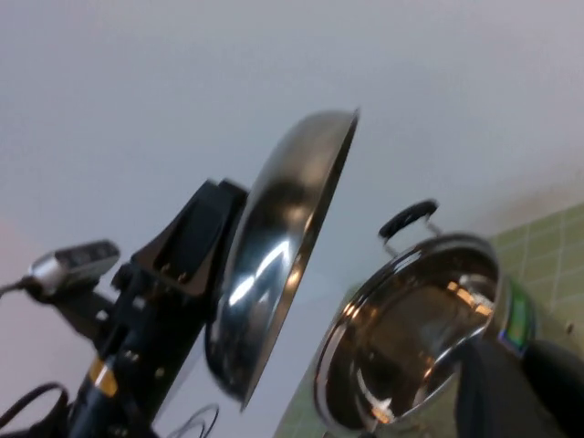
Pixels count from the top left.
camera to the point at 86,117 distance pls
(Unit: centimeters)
Looks like 91.6 cm.
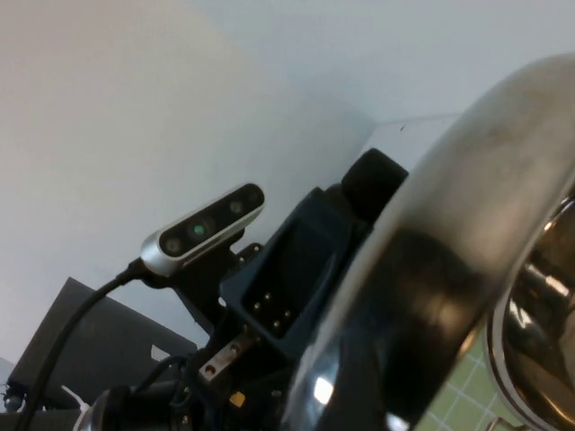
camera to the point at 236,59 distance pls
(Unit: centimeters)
Looks like 122.3 cm.
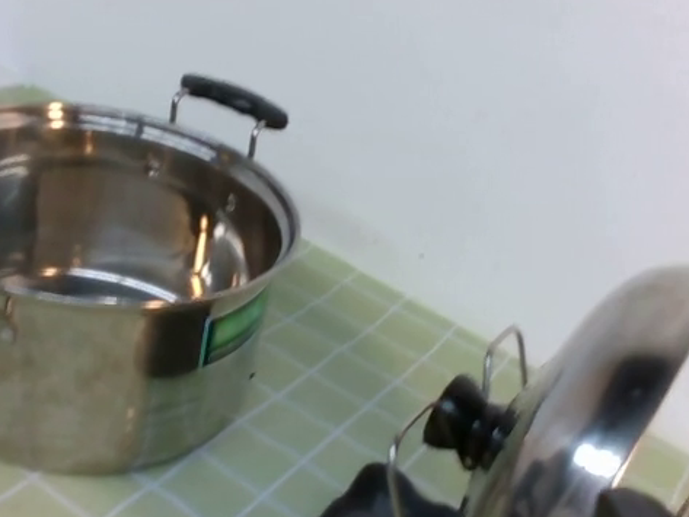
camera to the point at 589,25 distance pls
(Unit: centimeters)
Looks like 59.0 cm.
